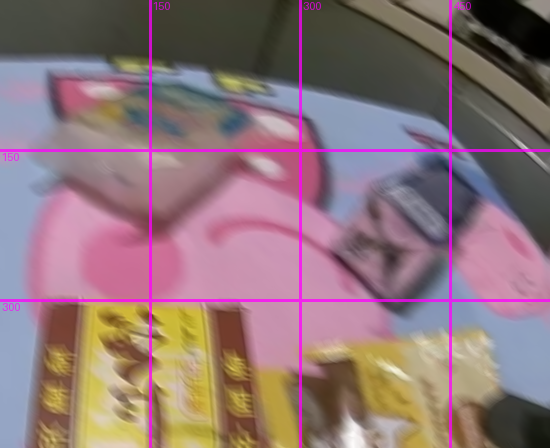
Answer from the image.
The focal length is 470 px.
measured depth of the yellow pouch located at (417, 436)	6.1 inches
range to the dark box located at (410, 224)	8.4 inches
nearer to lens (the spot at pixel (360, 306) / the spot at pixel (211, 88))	the spot at pixel (360, 306)
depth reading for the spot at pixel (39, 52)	22.8 inches
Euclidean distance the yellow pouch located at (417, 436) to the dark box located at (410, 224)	3.8 inches
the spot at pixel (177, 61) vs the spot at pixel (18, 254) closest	the spot at pixel (18, 254)
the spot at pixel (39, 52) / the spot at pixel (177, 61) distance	10.7 inches
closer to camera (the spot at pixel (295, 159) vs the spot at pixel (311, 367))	the spot at pixel (311, 367)
